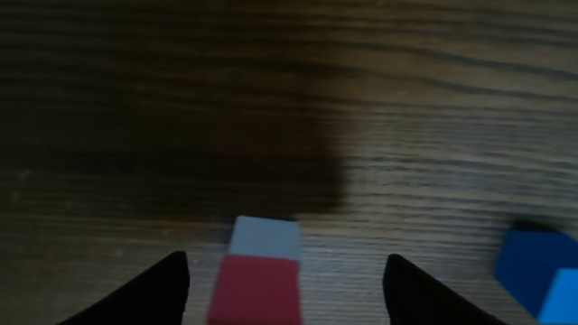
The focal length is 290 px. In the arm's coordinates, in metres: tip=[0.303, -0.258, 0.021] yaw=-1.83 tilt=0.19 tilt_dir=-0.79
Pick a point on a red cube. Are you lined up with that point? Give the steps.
Red cube: pixel (256, 289)
Spot straight below the gripper: (283, 271)
Offset right in the picture ~ -0.008 m
Offset up in the picture ~ 0.002 m
Picture right, in the arm's axes = (cos(yaw), sin(yaw)) = (cos(-1.83), sin(-1.83)) = (-0.256, -0.967)
Picture up, in the arm's axes = (-sin(yaw), cos(yaw)) = (0.967, -0.256)
Move = offset right * picture right + offset up * picture up = -0.008 * (-0.256, -0.967) + 0.002 * (0.967, -0.256) = (0.004, 0.007) m
New position = tip + move = (0.303, -0.258) + (0.004, 0.007) = (0.307, -0.251) m
Length of the move = sqrt(0.004**2 + 0.007**2) = 0.008 m
Lined up (within 0.02 m)? 0.008 < 0.02, so yes
